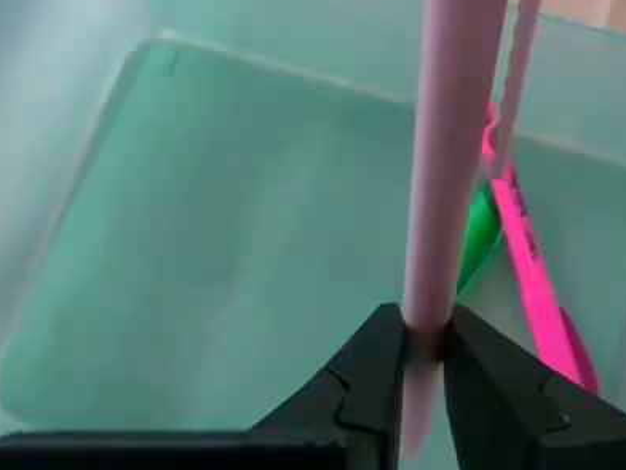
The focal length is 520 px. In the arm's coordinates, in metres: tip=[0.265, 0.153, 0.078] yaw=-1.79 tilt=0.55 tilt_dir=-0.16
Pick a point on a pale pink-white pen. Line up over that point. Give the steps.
Pale pink-white pen: at (447, 125)
Spot straight below the gripper: (431, 331)
Offset right in the image ≈ 0.001 m
Offset up in the image ≈ 0.028 m
Image right, in the arm's axes = (cos(yaw), sin(yaw)) = (cos(-1.79), sin(-1.79)) = (-0.217, -0.976)
Image up, in the arm's axes = (-sin(yaw), cos(yaw)) = (0.976, -0.217)
Move = offset right × image right + offset up × image up = 0.001 × (-0.217, -0.976) + 0.028 × (0.976, -0.217) = (0.027, -0.007) m
Target = tip + move = (0.265, 0.153) + (0.027, -0.007) = (0.292, 0.146) m
Length of the move = √(0.027² + (-0.007)²) = 0.028 m
Already lined up (within 0.02 m)? 0.028 ≥ 0.02, so no
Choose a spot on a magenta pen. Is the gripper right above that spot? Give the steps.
Magenta pen: at (540, 291)
Spot straight below the gripper: (431, 331)
Offset right in the image ≈ 0.045 m
Offset up in the image ≈ 0.017 m
Image right, in the arm's axes = (cos(yaw), sin(yaw)) = (cos(-1.79), sin(-1.79)) = (-0.217, -0.976)
Image up, in the arm's axes = (-sin(yaw), cos(yaw)) = (0.976, -0.217)
Move = offset right × image right + offset up × image up = 0.045 × (-0.217, -0.976) + 0.017 × (0.976, -0.217) = (0.007, -0.048) m
Target = tip + move = (0.265, 0.153) + (0.007, -0.048) = (0.272, 0.105) m
Length of the move = √(0.007² + (-0.048)²) = 0.049 m
Lined up (within 0.02 m)? 0.049 ≥ 0.02, so no
